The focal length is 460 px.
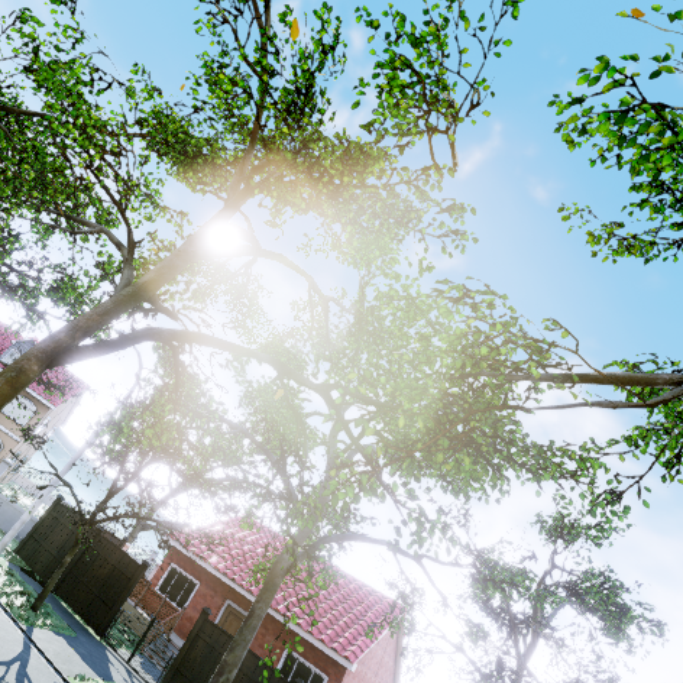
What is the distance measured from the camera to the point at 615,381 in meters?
6.51

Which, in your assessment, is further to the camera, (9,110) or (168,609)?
(168,609)

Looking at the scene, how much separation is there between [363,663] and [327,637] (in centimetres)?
276

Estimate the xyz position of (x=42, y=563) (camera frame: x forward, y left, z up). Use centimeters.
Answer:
(1836, 1212, -882)

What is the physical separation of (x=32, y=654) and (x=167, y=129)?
14.1m

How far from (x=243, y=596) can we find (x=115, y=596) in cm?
630

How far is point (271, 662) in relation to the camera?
302 inches

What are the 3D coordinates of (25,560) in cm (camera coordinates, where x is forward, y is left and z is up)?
(1861, 1305, -887)

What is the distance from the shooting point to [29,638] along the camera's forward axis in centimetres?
1251

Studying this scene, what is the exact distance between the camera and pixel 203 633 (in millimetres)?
15716

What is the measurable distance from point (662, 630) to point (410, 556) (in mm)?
16545

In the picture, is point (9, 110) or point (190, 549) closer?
point (9, 110)

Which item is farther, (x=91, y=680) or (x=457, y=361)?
(x=91, y=680)

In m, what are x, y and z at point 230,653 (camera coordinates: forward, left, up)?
(12.79, 3.03, -8.09)

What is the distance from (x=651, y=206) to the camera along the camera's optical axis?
780 cm

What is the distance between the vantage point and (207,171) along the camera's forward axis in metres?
12.7

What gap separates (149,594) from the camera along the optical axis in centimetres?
2246

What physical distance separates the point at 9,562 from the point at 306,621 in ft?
39.6

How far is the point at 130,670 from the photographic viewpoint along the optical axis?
51.2 ft

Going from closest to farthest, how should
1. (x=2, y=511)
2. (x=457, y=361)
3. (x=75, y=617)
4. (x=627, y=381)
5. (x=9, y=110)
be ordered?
1. (x=457, y=361)
2. (x=627, y=381)
3. (x=9, y=110)
4. (x=75, y=617)
5. (x=2, y=511)

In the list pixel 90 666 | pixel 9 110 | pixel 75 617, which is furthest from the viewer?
pixel 75 617

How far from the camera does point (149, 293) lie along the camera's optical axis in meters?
8.31

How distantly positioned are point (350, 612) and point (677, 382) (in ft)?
65.0
